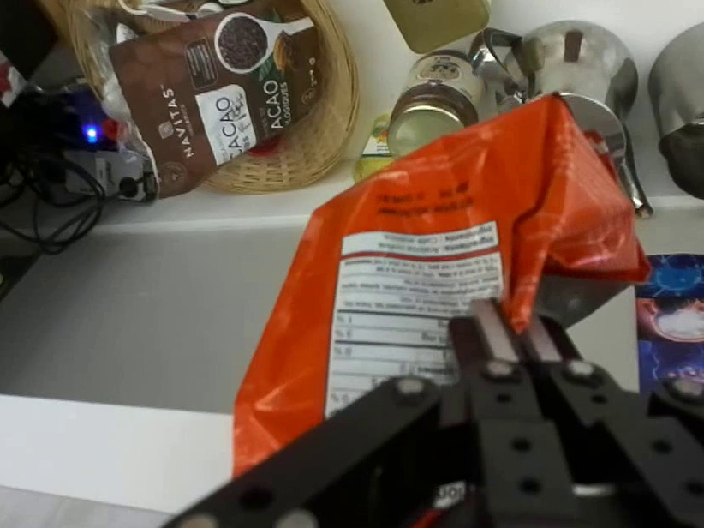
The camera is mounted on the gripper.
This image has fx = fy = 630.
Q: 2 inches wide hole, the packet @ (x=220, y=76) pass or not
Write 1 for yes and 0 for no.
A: 0
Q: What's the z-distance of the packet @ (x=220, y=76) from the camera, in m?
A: 0.550 meters
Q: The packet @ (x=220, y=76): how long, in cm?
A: 17.6 centimeters
